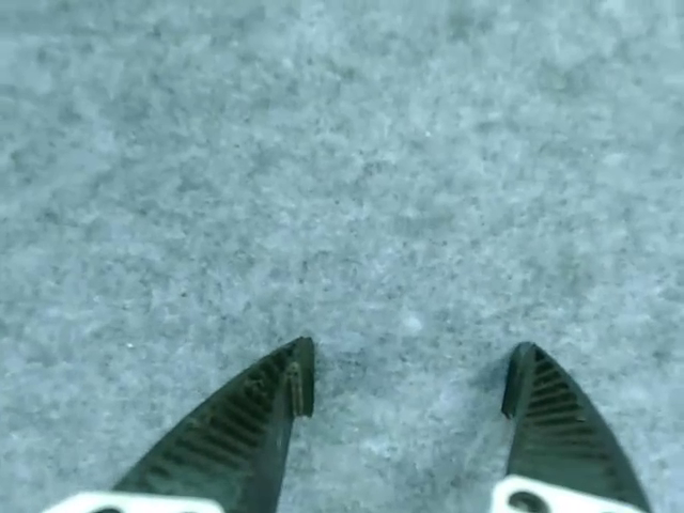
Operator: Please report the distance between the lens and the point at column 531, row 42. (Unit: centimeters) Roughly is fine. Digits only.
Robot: 11
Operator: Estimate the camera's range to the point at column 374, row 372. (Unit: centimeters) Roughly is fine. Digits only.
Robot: 12
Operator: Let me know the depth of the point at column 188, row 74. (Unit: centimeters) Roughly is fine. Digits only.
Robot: 12
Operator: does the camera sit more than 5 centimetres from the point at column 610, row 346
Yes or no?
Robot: Yes.
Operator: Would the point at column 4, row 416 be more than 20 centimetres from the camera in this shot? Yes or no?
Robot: No.
